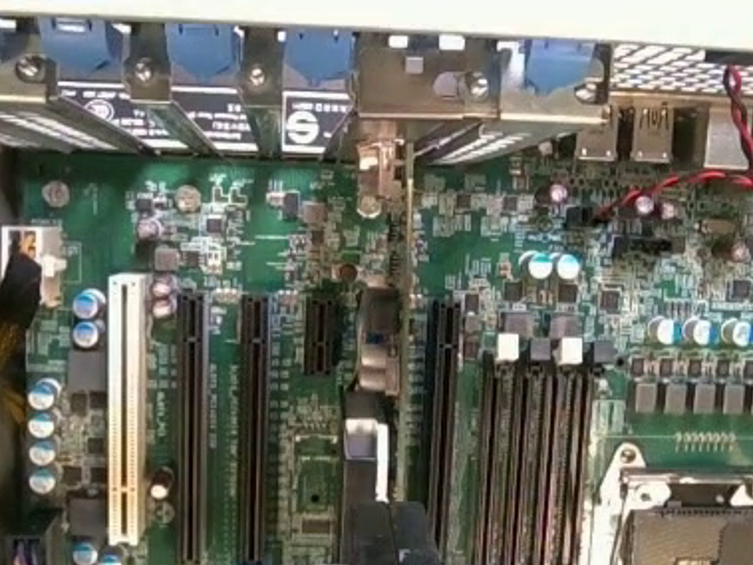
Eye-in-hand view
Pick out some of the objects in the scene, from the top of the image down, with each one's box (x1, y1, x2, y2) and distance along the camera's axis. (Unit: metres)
blue plastic clip: [38, 18, 123, 74]; 0.127 m
blue plastic clip: [165, 24, 240, 84]; 0.129 m
blue plastic clip: [284, 30, 354, 88]; 0.131 m
blue plastic clip: [525, 40, 594, 95]; 0.133 m
white pci slot: [107, 273, 149, 545]; 0.241 m
black memory slot: [175, 292, 209, 563]; 0.249 m
black memory slot: [236, 294, 270, 565]; 0.258 m
black memory slot: [423, 300, 461, 553]; 0.251 m
black memory slot: [471, 354, 505, 565]; 0.259 m

